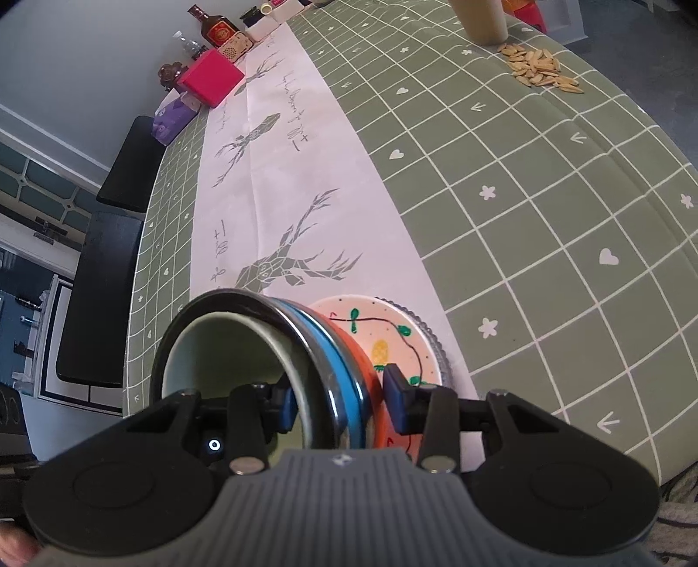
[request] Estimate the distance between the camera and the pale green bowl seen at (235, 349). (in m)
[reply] About 0.157 meters.
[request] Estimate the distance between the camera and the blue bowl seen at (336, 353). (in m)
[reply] About 0.120 meters.
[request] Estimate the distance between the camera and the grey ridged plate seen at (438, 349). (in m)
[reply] About 0.194 meters.
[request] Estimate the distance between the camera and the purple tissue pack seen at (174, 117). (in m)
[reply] About 0.735 meters.
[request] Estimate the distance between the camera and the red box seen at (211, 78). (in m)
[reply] About 0.623 meters.
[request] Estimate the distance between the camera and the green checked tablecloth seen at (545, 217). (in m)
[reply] About 0.201 meters.
